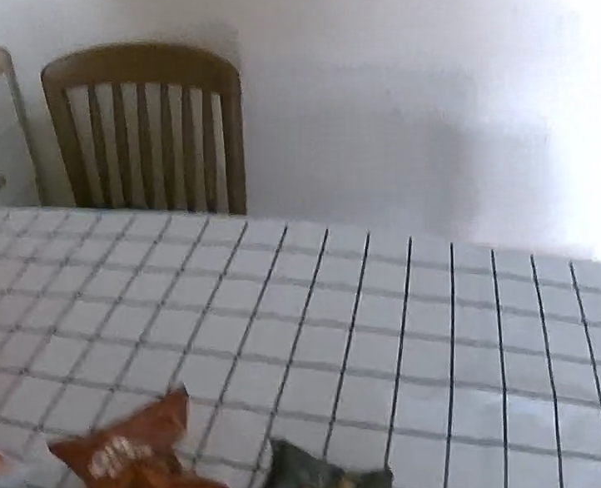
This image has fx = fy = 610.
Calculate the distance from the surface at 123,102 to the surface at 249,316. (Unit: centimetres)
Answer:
About 84.4 centimetres
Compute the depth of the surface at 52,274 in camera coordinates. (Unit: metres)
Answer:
About 0.516 metres
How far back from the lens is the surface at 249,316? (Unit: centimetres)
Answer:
About 46.3 centimetres
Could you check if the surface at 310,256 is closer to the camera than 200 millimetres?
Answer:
No
